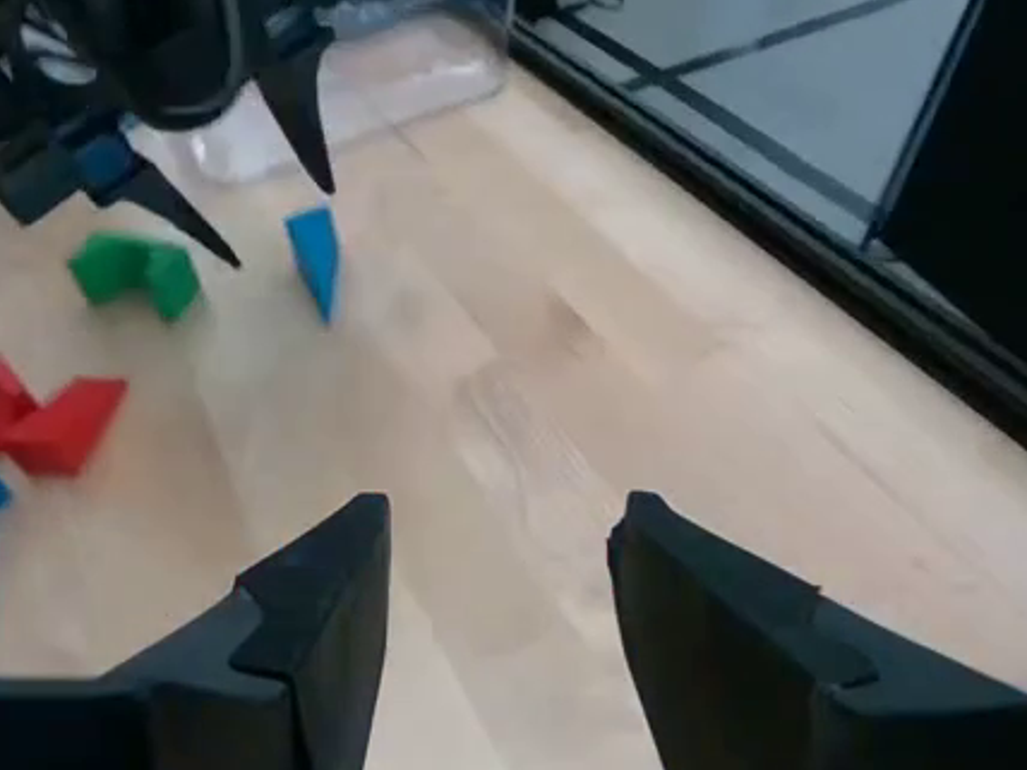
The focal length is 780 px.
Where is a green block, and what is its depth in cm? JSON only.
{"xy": [133, 274], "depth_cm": 43.0}
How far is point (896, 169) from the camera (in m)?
1.540
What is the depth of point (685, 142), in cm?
45.8
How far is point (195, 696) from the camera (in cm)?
3.9
